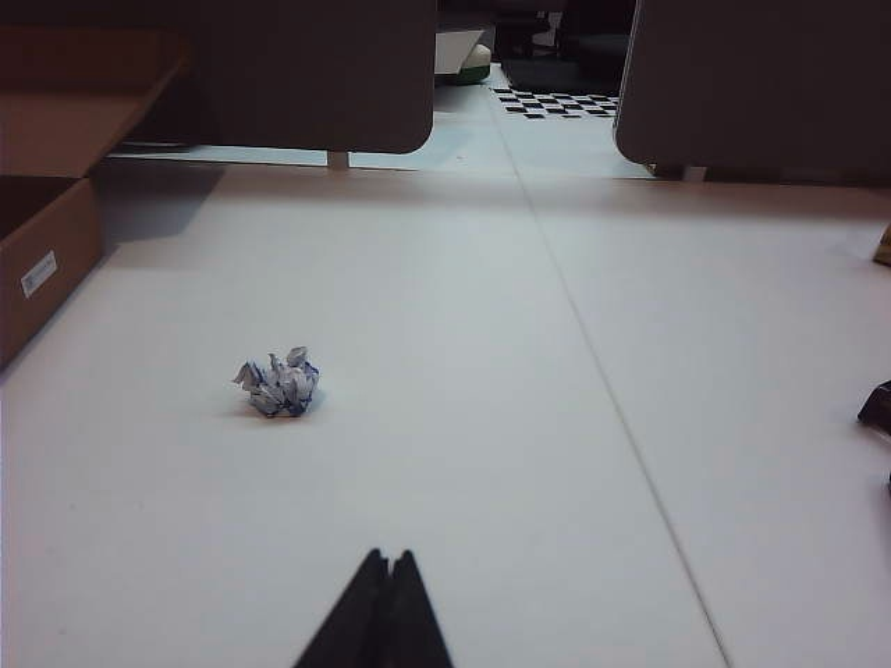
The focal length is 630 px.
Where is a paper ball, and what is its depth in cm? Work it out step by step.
Location: (277, 384)
Edges: (248, 396), (319, 374)
Apparent span = √((319 - 248)² + (396 - 374)²) = 74 px
Real span ≈ 3.9 cm
Distance from the camera = focal length · real span / apparent span = 630 · 3.9 / 74 = 33.2 cm
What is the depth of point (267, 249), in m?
0.51
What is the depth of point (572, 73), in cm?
121.5
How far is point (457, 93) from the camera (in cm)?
107.0
